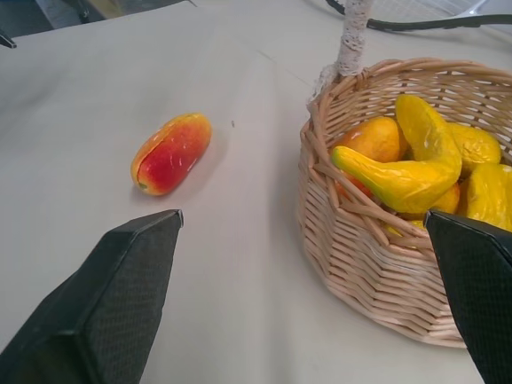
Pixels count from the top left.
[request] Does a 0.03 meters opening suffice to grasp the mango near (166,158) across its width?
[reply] no
